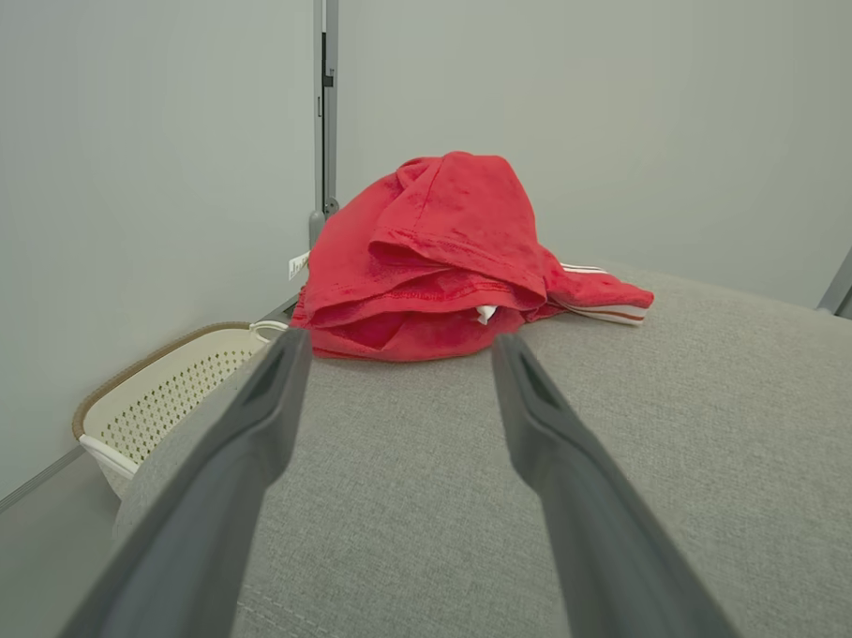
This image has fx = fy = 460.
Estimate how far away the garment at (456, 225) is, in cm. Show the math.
Real size ≈ 14.4 cm
Endpoints: (444, 156), (479, 350)
Apparent size = √((479 - 444)² + (350 - 156)²) = 197 px
Depth = focal length · real size / apparent size = 460 · 14.4 / 197 = 33.6 cm
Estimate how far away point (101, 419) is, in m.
0.58
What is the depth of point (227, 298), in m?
0.80
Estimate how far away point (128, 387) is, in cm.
62.0
